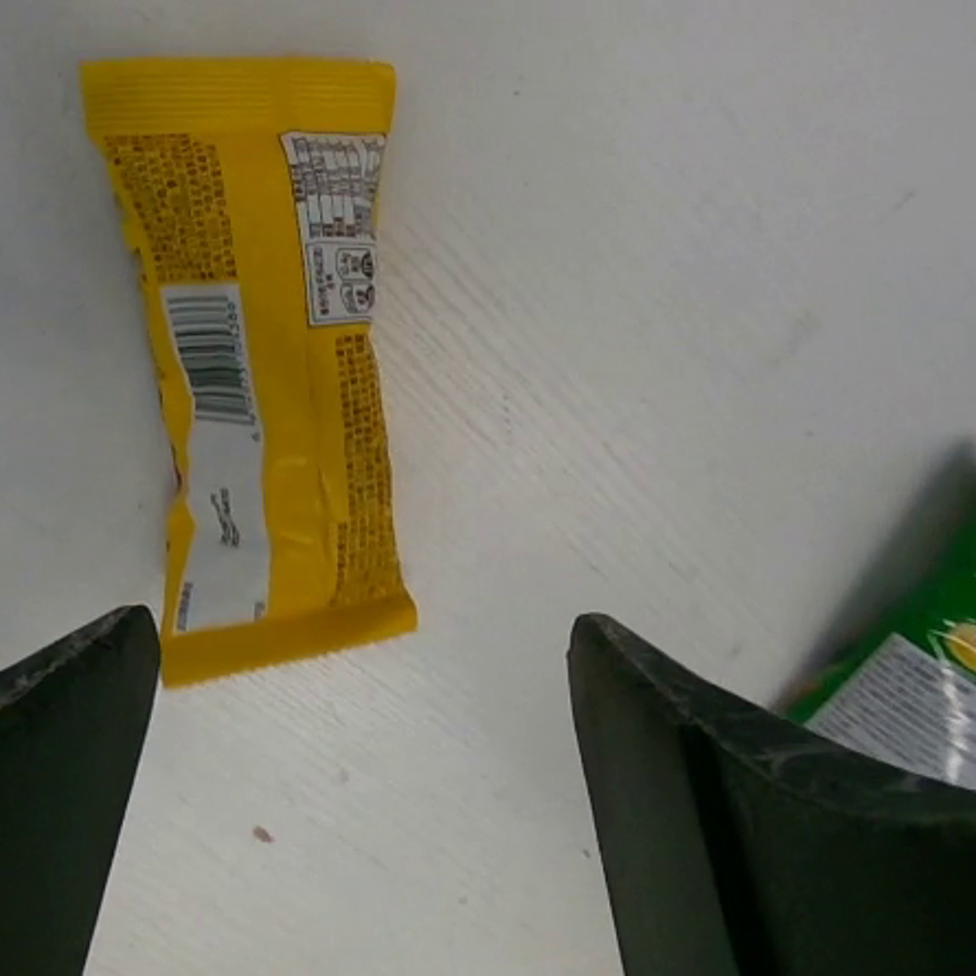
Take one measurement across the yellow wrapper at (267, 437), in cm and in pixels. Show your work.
Real span ≈ 13.3 cm
Edges: (236, 59), (286, 658)
Apparent span = √((286 - 236)² + (658 - 59)²) = 601 px
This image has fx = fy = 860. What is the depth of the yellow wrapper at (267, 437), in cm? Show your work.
Depth = focal length × real span / apparent span = 860 × 13.3 / 601 = 19.0 cm
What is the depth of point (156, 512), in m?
0.219
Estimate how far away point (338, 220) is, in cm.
18.4
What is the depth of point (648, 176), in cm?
21.2
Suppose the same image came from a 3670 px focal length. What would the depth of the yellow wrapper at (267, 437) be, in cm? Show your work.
Depth = focal length × real span / apparent span = 3670 × 13.3 / 601 = 81.2 cm
